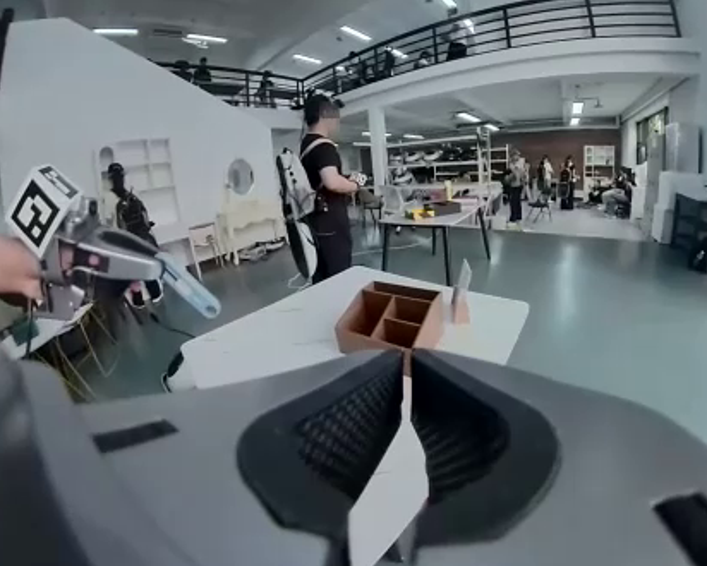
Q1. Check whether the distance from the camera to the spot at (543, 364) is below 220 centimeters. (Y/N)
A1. Y

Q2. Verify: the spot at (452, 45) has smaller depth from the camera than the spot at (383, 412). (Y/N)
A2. N

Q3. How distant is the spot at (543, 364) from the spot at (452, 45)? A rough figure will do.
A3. 485 centimeters

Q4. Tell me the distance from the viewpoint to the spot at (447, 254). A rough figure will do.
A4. 178 centimeters

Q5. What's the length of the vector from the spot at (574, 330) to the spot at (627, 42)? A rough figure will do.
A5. 366 centimeters

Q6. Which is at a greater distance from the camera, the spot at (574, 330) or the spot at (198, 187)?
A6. the spot at (198, 187)

